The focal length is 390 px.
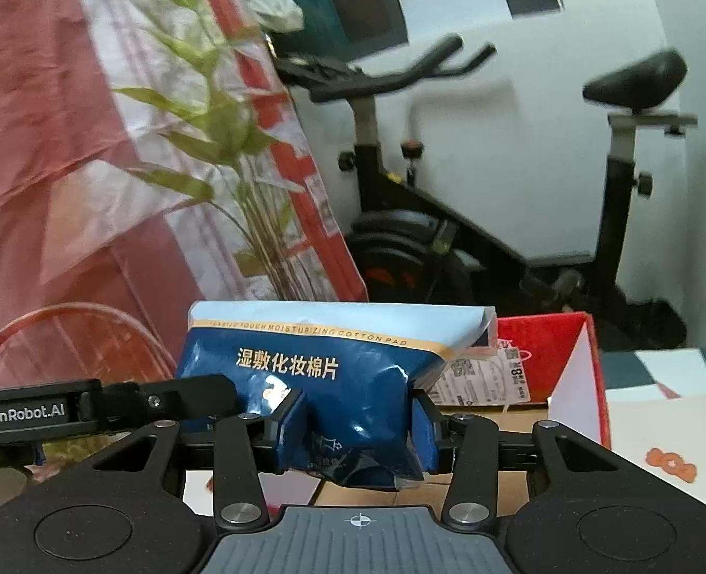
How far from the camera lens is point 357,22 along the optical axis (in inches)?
42.87

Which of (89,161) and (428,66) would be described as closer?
(89,161)

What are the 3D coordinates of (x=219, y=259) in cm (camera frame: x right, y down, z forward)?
(-22.7, -4.8, 63.2)

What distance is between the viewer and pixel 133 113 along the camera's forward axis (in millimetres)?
481

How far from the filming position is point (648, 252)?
0.890 meters

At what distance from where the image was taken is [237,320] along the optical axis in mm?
193

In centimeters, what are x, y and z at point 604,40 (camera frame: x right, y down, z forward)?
(62.1, -63.0, 66.6)

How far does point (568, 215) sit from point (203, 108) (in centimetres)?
94.2

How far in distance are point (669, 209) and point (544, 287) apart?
601mm

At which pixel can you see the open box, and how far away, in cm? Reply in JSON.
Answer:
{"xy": [577, 361], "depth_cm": 30.4}

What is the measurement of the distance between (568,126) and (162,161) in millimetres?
939

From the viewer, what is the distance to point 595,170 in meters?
0.855

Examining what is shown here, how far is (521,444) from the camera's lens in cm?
8.8

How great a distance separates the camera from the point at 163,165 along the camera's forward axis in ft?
1.758

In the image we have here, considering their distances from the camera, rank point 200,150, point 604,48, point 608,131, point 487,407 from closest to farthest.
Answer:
point 487,407, point 200,150, point 604,48, point 608,131

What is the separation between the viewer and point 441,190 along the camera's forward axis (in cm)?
111.9

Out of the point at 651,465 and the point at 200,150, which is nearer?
the point at 651,465

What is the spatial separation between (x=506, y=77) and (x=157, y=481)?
42.72 inches
